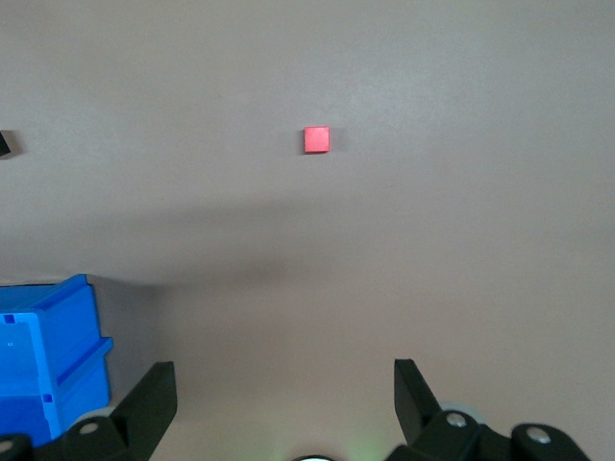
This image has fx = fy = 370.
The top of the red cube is 0.024 meters above the table.
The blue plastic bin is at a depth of 0.491 meters.
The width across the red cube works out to 0.034 meters.
